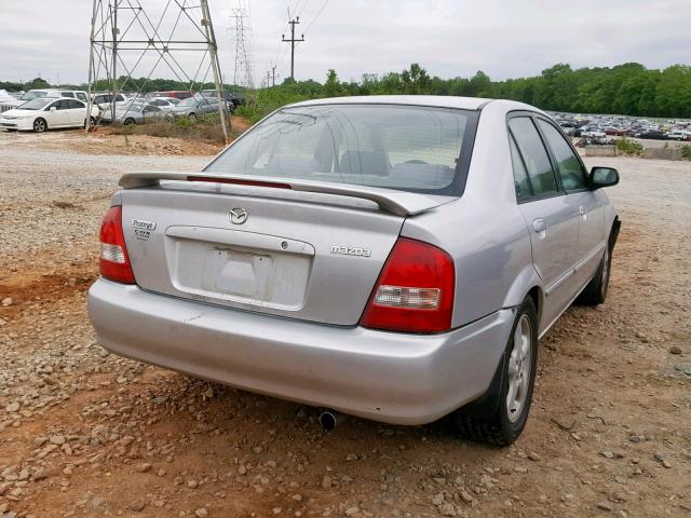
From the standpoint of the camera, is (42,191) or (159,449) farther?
(42,191)

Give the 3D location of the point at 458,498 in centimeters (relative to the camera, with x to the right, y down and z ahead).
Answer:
(46, 98, 271)

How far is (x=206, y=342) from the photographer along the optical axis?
2.61 meters

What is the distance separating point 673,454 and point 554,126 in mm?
2274

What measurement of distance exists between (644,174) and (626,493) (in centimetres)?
1886

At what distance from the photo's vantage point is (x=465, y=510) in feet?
8.60

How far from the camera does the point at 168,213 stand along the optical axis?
2.81 metres

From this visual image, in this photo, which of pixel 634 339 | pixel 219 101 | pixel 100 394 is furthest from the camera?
pixel 219 101

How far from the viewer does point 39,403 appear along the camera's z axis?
11.1 feet

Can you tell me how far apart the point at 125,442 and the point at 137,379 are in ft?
2.44

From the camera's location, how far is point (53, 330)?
440 centimetres

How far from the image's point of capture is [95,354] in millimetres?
4027

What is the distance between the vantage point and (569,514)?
2.62 metres

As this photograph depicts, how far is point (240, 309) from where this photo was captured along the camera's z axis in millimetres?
2623

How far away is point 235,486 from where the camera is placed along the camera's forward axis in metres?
2.73

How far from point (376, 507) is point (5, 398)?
2.06 metres

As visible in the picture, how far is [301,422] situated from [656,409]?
1.93 m

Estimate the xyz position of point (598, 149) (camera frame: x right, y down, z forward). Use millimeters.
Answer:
(11073, -4793, 28984)

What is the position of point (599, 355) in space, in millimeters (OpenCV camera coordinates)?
(1693, 644, 4414)

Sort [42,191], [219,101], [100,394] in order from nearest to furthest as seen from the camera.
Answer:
1. [100,394]
2. [42,191]
3. [219,101]

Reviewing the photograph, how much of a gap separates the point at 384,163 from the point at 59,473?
6.54ft

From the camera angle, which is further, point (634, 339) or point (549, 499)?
point (634, 339)

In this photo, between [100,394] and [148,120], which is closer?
[100,394]
